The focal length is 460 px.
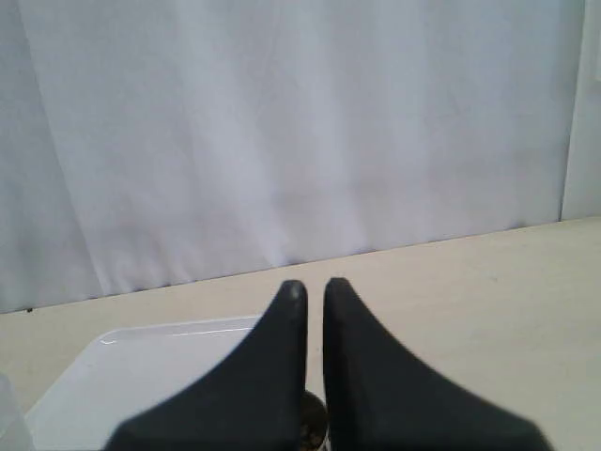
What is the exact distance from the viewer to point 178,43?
627 millimetres

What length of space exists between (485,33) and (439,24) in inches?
2.49

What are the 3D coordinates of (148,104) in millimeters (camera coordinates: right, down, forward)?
(-213, -146, 658)

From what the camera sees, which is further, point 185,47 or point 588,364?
point 185,47

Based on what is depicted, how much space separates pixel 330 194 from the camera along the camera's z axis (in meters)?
0.703

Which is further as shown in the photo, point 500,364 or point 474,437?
point 500,364

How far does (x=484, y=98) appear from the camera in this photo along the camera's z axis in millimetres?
645

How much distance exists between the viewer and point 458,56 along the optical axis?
0.626 metres

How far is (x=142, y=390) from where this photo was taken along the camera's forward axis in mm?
515

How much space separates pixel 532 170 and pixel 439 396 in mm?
701

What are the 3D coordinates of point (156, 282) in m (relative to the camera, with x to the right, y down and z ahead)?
(-0.238, 0.124, 0.770)

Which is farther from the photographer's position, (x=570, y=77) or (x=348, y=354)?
(x=570, y=77)

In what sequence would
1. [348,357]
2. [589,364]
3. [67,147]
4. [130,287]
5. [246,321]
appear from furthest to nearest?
[130,287] → [67,147] → [246,321] → [589,364] → [348,357]

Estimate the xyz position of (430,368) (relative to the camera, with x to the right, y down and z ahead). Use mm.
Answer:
(21, 26, 76)

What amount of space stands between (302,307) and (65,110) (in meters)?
0.677

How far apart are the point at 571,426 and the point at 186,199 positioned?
0.550 meters

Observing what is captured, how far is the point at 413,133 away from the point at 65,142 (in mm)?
507

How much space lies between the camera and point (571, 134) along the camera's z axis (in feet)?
2.166

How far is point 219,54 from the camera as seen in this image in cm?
63.1

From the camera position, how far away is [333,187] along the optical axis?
0.698 m

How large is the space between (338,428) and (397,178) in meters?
0.626

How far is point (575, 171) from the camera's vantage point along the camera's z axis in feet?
2.232

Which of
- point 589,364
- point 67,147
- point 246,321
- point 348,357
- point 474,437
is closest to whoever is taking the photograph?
point 474,437
